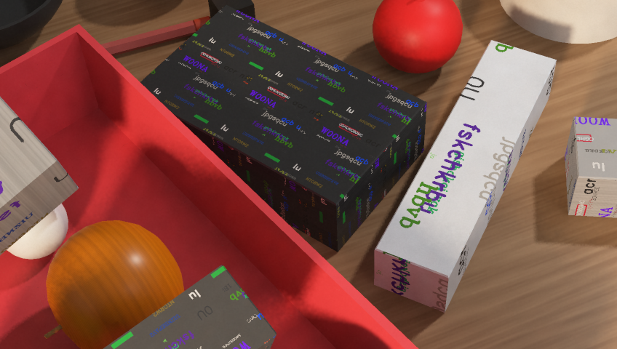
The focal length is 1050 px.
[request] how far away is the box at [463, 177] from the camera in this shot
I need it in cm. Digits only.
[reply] 63.2
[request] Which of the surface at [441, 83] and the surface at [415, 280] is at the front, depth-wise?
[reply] surface at [415, 280]
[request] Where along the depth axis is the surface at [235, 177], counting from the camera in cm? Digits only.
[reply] 59.3
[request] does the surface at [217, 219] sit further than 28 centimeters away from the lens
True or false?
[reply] True
